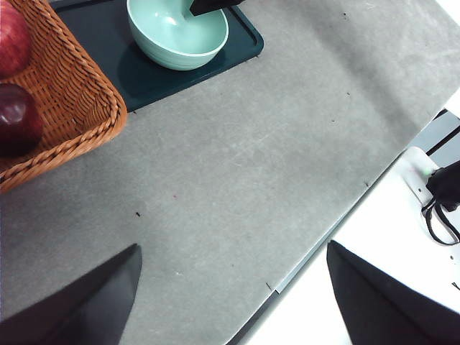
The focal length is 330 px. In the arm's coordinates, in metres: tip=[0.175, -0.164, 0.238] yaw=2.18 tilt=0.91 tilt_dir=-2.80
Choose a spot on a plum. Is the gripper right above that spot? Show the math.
Plum: pixel (16, 118)
Going straight down, the gripper lands at: (160, 315)
Error right in the picture ≈ -0.144 m
Error up in the picture ≈ 0.137 m
Picture right, in the arm's axes = (cos(yaw), sin(yaw)) = (cos(2.18), sin(2.18)) = (-0.572, 0.820)
Picture up, in the arm's axes = (-sin(yaw), cos(yaw)) = (-0.820, -0.572)
Move = error right * picture right + error up * picture up = -0.144 * (-0.572, 0.820) + 0.137 * (-0.820, -0.572) = (-0.030, -0.196) m
Goal = tip + move = (0.175, -0.164) + (-0.030, -0.196) = (0.145, -0.360) m
Distance to move = sqrt((-0.030)^2 + (-0.196)^2) = 0.198 m
Lined up (within 0.02 m)? 0.198 >= 0.02, so no
